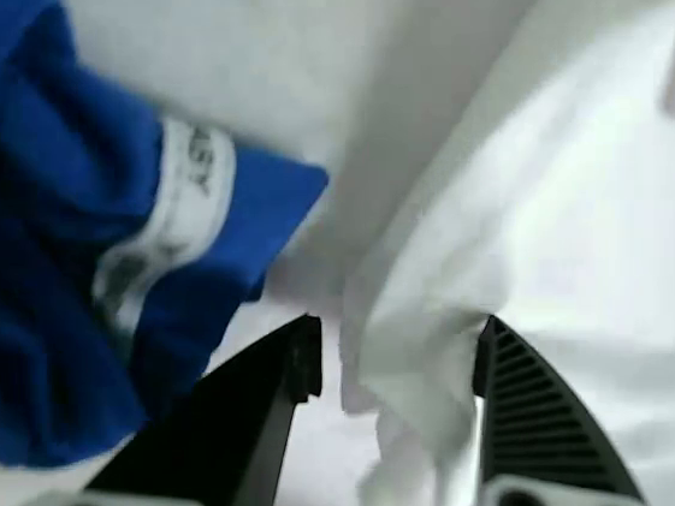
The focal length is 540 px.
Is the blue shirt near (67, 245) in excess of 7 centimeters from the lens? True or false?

true

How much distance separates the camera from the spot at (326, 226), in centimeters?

about 11.4 centimeters

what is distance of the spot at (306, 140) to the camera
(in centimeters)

about 10.0 centimeters

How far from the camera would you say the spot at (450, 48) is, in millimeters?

about 89 millimeters

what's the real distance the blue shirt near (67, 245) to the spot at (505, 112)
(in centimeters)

about 7.8 centimeters

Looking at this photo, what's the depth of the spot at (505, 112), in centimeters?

about 9.5 centimeters

